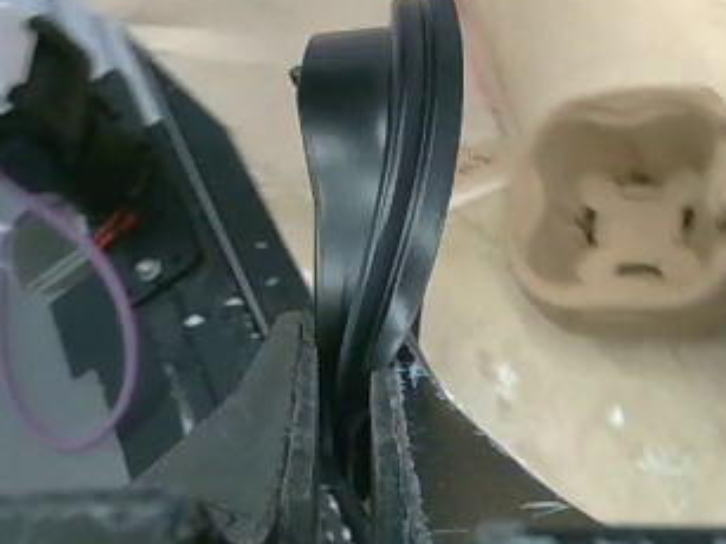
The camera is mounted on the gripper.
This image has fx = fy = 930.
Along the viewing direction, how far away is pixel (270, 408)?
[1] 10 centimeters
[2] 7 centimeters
[1]
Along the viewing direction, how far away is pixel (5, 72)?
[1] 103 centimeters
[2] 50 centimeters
[2]
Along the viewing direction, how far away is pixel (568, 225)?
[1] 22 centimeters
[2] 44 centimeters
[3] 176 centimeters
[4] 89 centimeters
[2]
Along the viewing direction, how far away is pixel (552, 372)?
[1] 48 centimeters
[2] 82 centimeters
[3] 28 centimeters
[1]
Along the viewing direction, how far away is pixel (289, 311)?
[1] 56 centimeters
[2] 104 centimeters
[1]
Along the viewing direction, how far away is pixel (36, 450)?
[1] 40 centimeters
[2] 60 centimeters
[2]
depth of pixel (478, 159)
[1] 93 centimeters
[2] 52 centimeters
[2]
